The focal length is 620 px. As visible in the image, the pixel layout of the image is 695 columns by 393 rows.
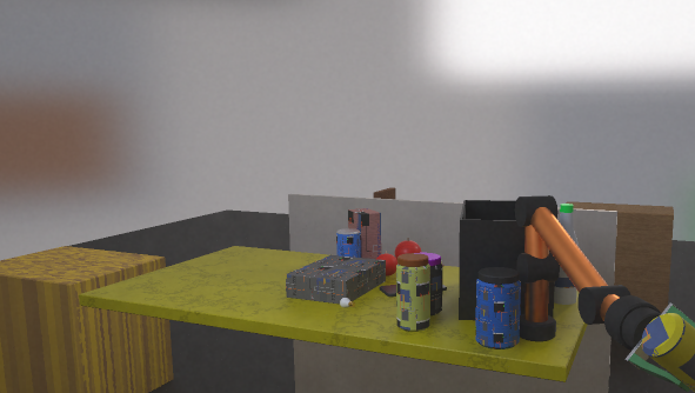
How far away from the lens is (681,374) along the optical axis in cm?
70.0

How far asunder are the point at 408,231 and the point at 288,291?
2.616ft

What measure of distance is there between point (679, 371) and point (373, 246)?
111.2cm

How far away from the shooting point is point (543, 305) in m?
1.19

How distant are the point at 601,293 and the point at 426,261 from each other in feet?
1.27

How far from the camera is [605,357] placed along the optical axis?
1954mm

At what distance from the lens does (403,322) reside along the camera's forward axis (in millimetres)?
1261

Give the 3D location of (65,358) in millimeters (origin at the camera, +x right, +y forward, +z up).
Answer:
(-1035, 2376, -600)

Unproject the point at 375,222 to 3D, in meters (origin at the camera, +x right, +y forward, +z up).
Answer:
(0.081, 1.756, -0.077)

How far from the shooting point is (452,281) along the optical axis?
162.7 centimetres

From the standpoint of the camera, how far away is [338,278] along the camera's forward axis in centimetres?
147.3

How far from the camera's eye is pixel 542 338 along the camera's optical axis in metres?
1.18

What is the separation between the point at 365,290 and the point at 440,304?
23.9 cm

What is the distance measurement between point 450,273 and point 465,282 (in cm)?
40.1

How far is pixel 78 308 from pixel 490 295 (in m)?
1.75

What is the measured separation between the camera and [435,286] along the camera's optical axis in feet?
4.42

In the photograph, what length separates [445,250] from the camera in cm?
217.1

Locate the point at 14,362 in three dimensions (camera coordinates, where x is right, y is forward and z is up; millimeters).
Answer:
(-1285, 2517, -650)
